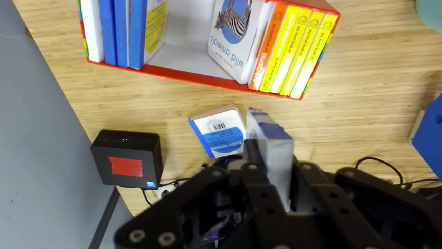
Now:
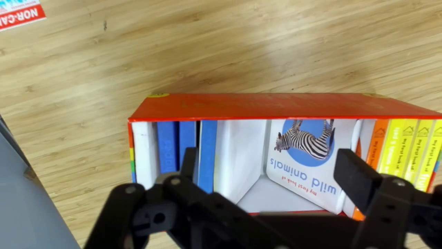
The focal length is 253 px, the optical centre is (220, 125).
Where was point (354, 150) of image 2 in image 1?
[260, 29]
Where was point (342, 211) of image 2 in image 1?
[246, 82]
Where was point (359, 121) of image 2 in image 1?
[266, 4]
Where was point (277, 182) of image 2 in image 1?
[212, 57]
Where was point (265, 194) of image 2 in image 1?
[198, 63]
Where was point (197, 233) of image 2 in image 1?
on the gripper
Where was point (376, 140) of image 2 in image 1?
[274, 23]
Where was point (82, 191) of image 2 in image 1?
[55, 32]
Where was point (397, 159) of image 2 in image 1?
[290, 43]
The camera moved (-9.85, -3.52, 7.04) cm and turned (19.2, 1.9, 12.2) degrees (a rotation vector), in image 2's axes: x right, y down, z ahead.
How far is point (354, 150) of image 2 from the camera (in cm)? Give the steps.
Same point in image 1: (260, 29)
Lens distortion: small
Corrected for the turn = (260, 29) rotated by (-19.2, -1.9, -12.2) degrees = (238, 113)
Parallax in x = 238 − 354 = -116 px
Pixels from centre = 238 − 220 = 18 px
Depth = (focal length × move right − pixels from centre × move ahead) ÷ parallax = (253 × (-9.85) − 18 × 7.04) ÷ (-116) = (-2492.05 − 126.72) ÷ (-116) = -2618.77 ÷ (-116) = 22.6 cm
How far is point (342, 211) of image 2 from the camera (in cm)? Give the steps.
Same point in image 1: (246, 82)
Lens distortion: small
Corrected for the turn = (246, 82) rotated by (-19.2, -1.9, -12.2) degrees = (237, 163)
Parallax in x = 237 − 342 = -105 px
Pixels from centre = 237 − 220 = 17 px
Depth = (focal length × move right − pixels from centre × move ahead) ÷ parallax = (253 × (-9.85) − 17 × 7.04) ÷ (-105) = (-2492.05 − 119.68) ÷ (-105) = -2611.73 ÷ (-105) = 24.9 cm
